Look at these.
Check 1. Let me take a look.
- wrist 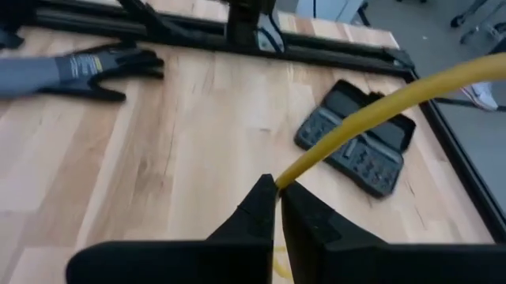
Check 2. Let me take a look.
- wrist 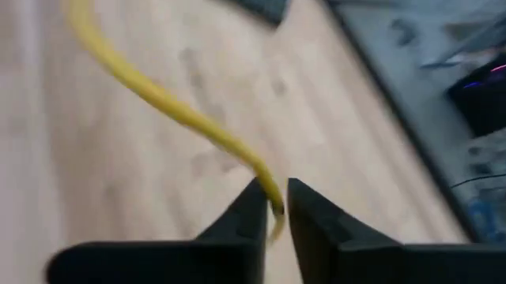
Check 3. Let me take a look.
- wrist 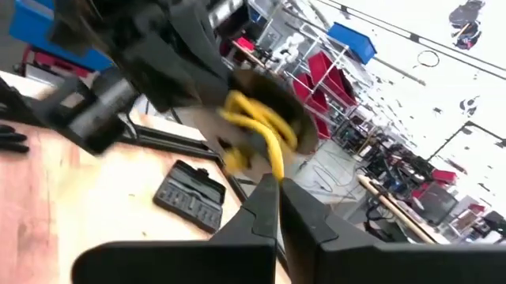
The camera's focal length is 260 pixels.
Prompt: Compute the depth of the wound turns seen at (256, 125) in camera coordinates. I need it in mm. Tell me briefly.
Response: About 132 millimeters.

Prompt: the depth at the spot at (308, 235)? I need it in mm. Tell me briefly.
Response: Looks like 67 millimeters.

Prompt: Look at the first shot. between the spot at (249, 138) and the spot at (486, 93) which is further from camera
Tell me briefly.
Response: Looks like the spot at (486, 93).

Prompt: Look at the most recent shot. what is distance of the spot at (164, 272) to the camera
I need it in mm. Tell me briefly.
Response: Roughly 36 millimeters.

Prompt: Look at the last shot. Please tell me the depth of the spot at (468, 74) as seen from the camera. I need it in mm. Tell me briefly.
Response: 3383 millimeters, roughly.

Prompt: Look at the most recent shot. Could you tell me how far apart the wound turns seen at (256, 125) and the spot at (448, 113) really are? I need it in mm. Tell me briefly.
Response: ~4438 millimeters

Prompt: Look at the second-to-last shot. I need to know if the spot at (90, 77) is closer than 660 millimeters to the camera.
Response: Yes.

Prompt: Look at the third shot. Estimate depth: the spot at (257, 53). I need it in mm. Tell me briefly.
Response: 3966 millimeters.

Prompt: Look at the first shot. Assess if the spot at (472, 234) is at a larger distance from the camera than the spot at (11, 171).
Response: Yes.

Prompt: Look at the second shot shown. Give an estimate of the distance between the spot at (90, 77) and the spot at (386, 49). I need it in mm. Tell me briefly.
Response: Roughly 2333 millimeters.

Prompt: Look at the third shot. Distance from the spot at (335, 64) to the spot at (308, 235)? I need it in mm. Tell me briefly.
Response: Straight line: 3325 millimeters.

